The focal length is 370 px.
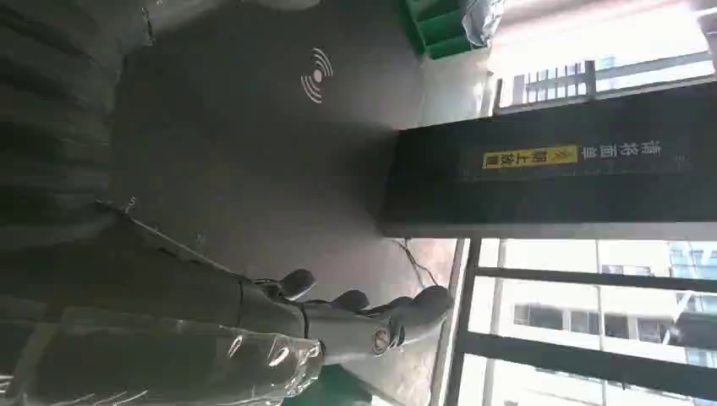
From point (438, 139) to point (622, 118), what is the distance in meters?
0.187

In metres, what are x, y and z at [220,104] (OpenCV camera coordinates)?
(-0.098, -0.071, 0.257)

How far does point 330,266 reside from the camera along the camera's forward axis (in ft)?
1.204

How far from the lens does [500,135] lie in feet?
1.333

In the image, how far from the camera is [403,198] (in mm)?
443

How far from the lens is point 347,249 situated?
39.5 cm

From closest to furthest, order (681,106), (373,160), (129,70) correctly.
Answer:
(129,70) → (681,106) → (373,160)

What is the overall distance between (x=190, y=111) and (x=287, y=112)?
9.4 cm

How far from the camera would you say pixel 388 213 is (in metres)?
0.448

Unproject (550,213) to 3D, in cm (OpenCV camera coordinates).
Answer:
(17.9, 0.7, 34.0)

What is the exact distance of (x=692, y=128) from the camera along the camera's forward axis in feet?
1.024

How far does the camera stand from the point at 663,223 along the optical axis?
0.293m

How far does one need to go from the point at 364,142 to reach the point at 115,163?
272 mm

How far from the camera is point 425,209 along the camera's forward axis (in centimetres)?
41.9

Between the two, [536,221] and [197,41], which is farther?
[536,221]

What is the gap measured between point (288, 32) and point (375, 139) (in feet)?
0.566

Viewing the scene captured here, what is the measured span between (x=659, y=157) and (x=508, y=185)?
125 millimetres

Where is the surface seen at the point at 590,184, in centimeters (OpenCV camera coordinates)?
(21.3, -1.9, 33.3)

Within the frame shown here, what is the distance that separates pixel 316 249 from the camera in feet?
1.147

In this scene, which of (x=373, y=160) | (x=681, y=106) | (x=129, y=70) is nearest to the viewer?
(x=129, y=70)

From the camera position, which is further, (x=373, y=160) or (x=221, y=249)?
(x=373, y=160)

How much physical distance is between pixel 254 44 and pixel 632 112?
34.8 centimetres
